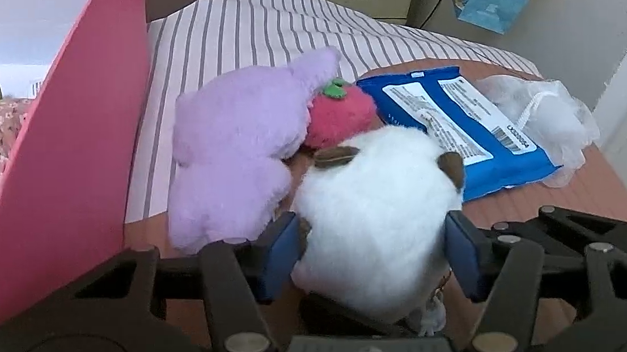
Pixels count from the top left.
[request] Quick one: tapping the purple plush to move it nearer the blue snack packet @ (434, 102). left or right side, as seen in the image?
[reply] left
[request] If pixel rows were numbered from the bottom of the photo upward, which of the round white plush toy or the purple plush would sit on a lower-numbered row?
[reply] the round white plush toy
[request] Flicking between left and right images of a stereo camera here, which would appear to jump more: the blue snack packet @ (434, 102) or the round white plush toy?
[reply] the round white plush toy
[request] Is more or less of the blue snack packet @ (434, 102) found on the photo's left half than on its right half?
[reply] less
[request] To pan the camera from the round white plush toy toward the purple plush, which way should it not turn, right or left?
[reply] right
